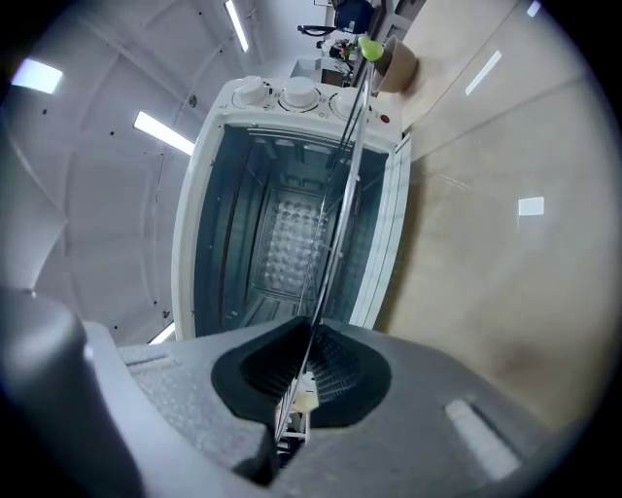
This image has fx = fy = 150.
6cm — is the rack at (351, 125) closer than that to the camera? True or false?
false
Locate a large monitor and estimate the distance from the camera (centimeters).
I can't see the large monitor here.
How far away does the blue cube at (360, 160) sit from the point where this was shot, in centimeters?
I don't see a blue cube.
